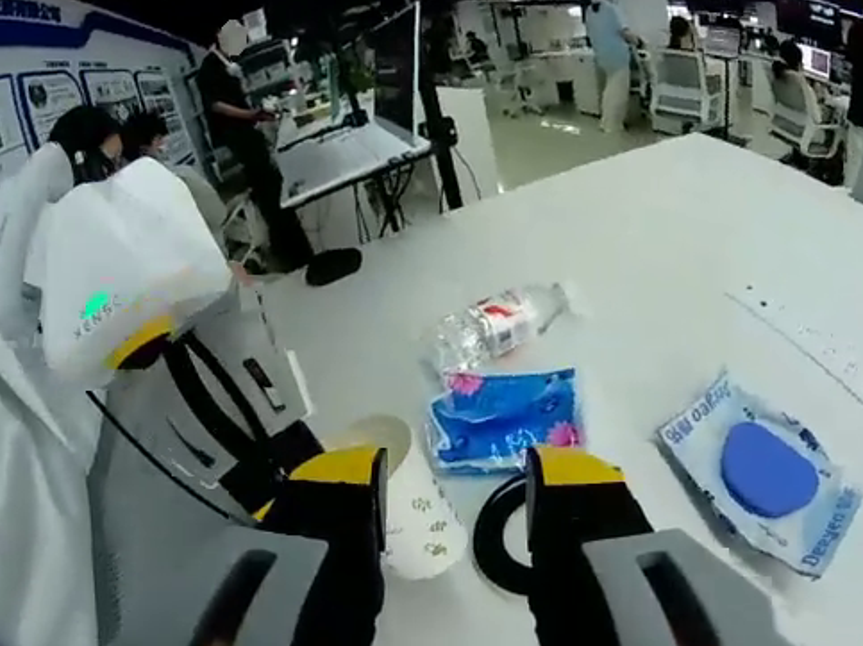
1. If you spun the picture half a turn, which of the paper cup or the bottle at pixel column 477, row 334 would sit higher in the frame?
the paper cup
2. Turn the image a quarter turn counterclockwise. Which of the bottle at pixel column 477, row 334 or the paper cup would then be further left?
the bottle
